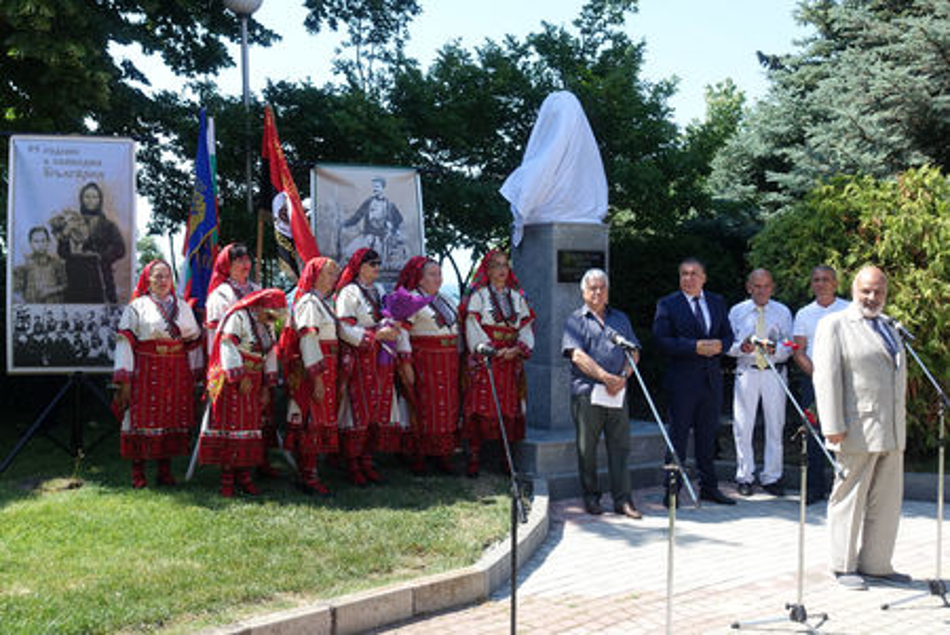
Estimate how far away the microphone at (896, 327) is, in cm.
593.2
